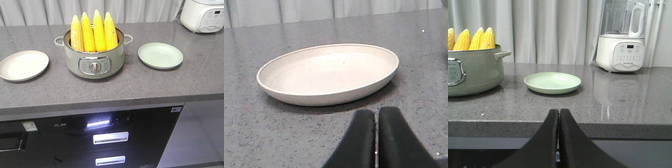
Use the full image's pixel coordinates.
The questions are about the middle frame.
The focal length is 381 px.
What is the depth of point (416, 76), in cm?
54.7
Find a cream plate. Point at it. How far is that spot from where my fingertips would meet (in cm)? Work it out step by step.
Where the fingertips would meet: at (373, 133), depth ≈ 12.0 cm
Cream plate: at (328, 72), depth ≈ 57.0 cm
Forward = object depth − fingertip depth = 57.0 − 12.0 = 45.0 cm
Right of the fingertips ≈ -6.6 cm
Down from the fingertips ≈ 2.0 cm
Total distance = √(forward² + right² + down²) = √(45.0² + (-6.6)² + 2.0²) = 45.5 cm
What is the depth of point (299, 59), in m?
0.61
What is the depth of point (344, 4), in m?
0.96
